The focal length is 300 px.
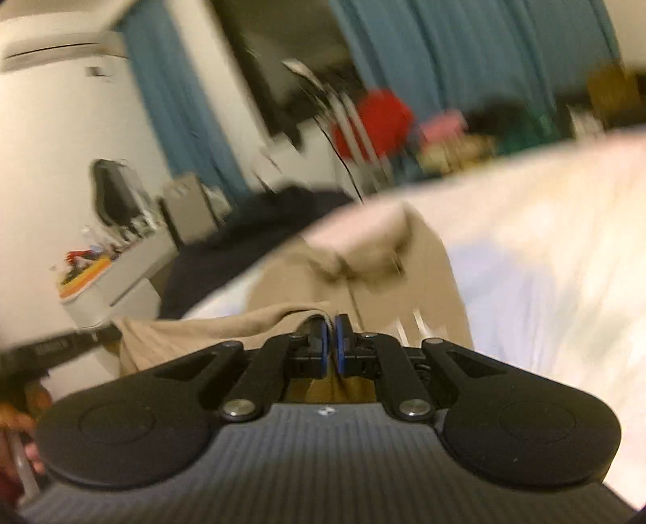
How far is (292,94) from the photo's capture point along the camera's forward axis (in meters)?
1.870

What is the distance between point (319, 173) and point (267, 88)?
0.751 metres

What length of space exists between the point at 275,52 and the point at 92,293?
1.883 metres

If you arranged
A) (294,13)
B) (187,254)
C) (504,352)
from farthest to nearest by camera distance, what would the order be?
1. (294,13)
2. (187,254)
3. (504,352)

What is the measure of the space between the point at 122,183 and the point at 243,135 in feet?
3.251

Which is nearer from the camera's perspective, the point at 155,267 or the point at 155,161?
the point at 155,267

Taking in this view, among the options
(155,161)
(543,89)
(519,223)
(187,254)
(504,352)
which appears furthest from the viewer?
(155,161)

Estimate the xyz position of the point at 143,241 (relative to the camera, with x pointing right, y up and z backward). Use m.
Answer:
(-1.016, 0.055, -1.415)

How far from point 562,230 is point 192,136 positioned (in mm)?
2391

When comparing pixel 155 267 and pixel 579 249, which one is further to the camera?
pixel 155 267

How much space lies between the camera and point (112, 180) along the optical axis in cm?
167.6

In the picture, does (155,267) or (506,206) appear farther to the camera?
(155,267)

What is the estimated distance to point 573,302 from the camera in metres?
0.246

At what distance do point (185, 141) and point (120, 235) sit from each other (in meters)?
0.914

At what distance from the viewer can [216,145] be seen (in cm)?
204.3

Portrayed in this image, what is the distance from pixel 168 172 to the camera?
7.580 ft

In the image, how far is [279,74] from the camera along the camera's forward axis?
5.978 feet

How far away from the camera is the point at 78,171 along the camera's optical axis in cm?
143.7

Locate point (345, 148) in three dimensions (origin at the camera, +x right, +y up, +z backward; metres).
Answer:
(0.074, 0.464, -1.282)

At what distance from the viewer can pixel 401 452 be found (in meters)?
0.045

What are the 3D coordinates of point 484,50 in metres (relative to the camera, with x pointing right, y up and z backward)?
(0.829, 1.075, -1.161)

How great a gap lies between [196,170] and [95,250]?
1.105 m

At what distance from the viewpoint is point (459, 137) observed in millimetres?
1297
